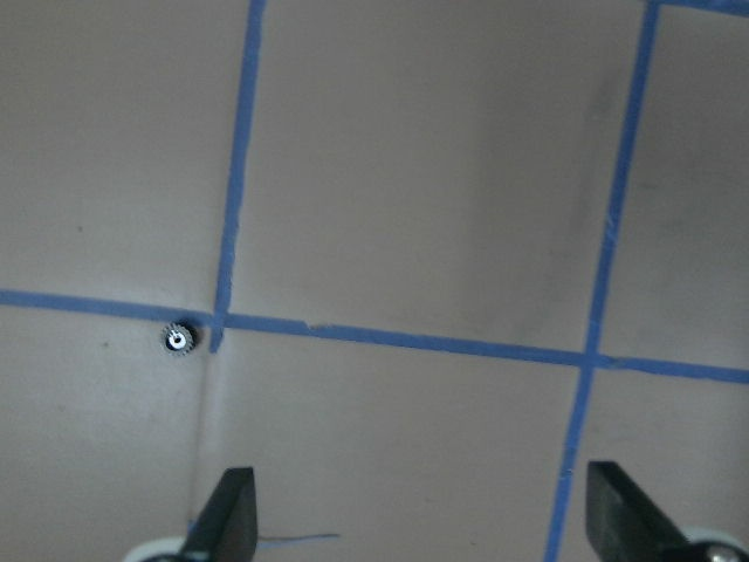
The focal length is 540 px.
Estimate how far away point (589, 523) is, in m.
0.143
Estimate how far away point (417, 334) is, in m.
0.359
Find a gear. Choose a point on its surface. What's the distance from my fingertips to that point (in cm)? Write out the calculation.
Where the fingertips would meet: pixel (416, 478), depth ≈ 16.0 cm
Gear: pixel (178, 336), depth ≈ 34.8 cm
Forward = object depth - fingertip depth = 34.8 - 16.0 = 18.8 cm
Right of the fingertips ≈ -13.8 cm
Down from the fingertips ≈ -2.3 cm
Straight-line distance = √(forward² + right² + down²) = √(18.8² + (-13.8)² + (-2.3)²) = 23.4 cm
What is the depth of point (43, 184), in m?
0.334
